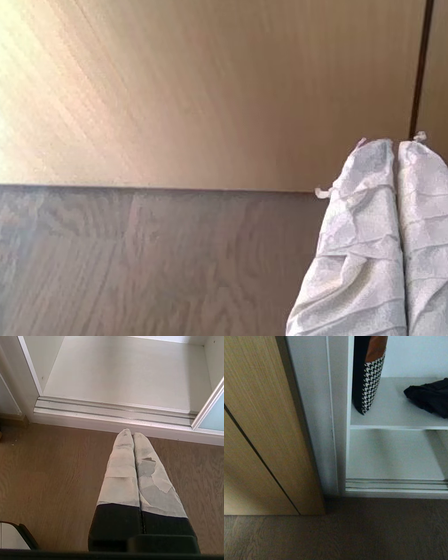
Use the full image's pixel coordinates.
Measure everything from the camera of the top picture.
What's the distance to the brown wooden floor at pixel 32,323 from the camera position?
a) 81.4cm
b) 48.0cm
a
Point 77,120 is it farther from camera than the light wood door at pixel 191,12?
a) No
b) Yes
b
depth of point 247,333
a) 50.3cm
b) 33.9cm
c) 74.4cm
c
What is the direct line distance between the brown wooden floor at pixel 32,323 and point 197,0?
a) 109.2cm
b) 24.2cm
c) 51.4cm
c
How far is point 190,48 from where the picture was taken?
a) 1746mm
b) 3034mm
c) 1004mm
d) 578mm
d
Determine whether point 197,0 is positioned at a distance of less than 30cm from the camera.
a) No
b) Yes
a
